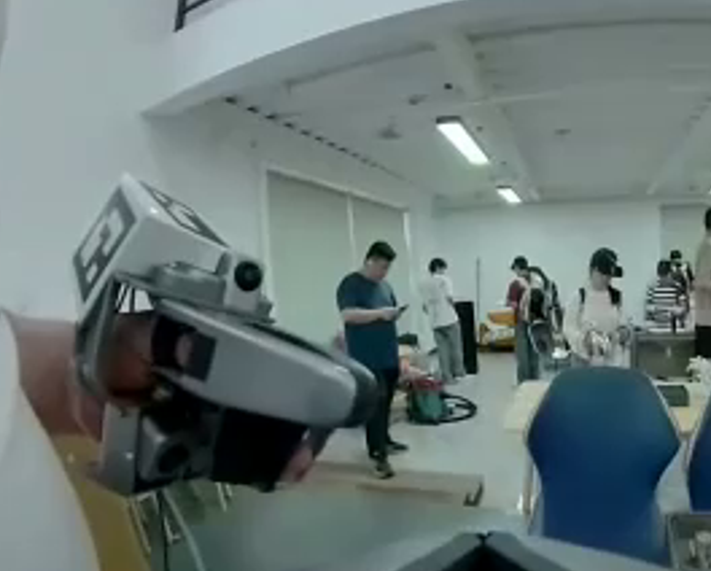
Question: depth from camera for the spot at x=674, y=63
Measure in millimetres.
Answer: 2132 mm from the camera.

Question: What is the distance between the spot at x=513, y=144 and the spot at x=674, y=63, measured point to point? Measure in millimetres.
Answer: Best guess: 1981 mm.

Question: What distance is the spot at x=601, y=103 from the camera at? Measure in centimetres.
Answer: Close to 298.1 cm.

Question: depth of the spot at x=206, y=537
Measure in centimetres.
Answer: Looks like 210.0 cm.

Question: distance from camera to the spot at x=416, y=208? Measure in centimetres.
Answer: That's 574.5 cm.

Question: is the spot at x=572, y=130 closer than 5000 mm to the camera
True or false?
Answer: True

